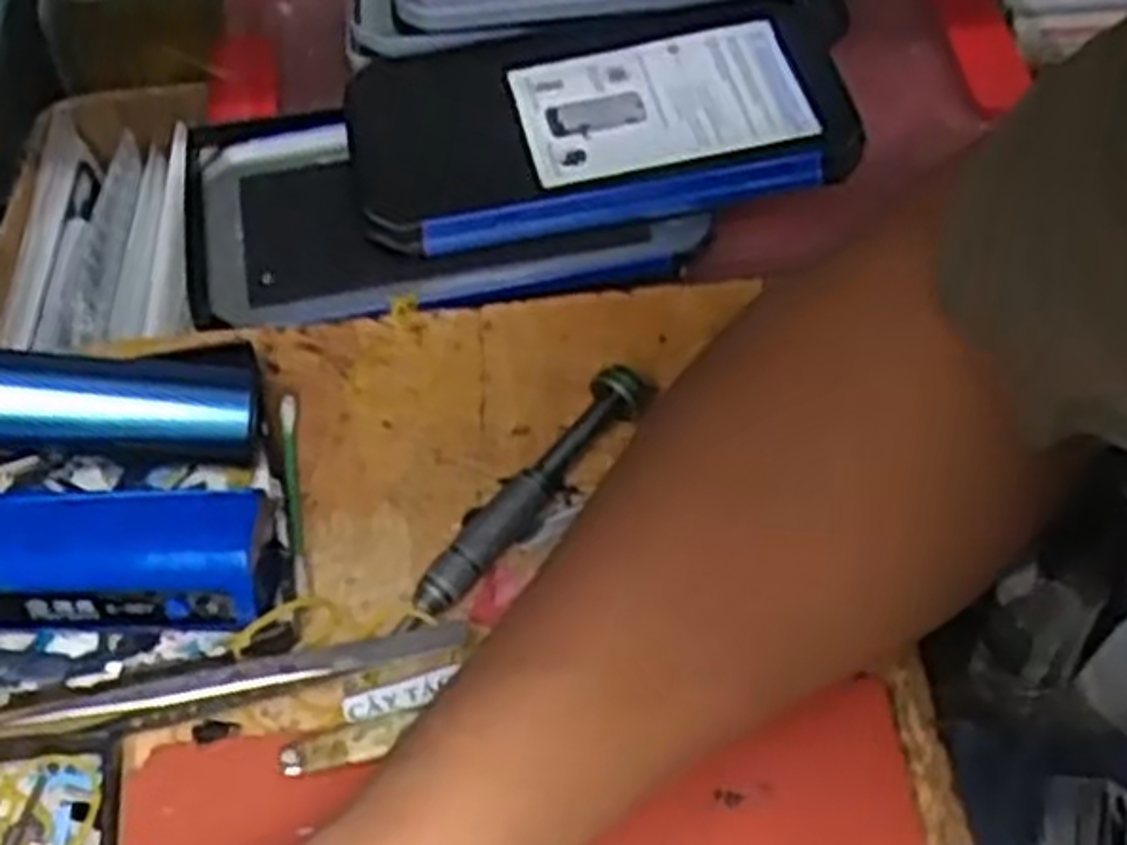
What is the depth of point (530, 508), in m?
0.377
